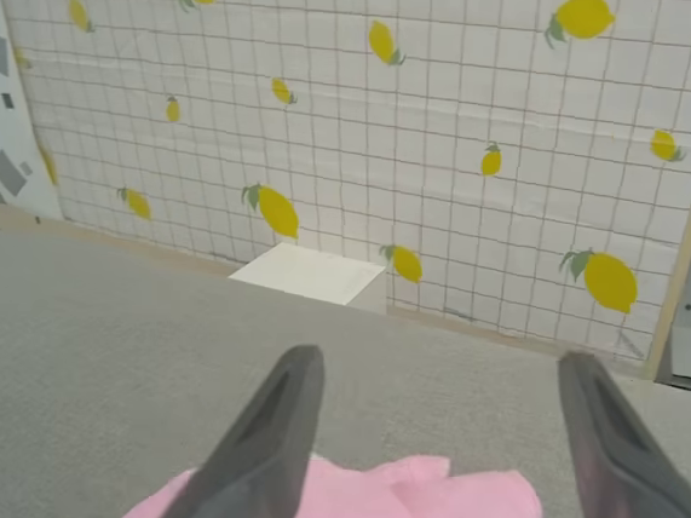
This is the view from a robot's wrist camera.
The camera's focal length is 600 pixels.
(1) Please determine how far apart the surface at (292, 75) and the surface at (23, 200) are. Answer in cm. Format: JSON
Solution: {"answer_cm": 82.1}
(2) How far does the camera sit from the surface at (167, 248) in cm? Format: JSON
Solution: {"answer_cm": 128.0}
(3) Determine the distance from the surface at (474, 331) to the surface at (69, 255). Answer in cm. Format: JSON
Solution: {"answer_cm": 62.3}
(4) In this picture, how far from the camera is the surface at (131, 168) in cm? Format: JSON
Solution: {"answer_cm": 124.5}
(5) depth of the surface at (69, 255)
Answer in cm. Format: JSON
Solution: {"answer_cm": 59.4}
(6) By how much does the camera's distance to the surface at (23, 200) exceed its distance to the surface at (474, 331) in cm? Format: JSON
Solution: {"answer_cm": 48.4}
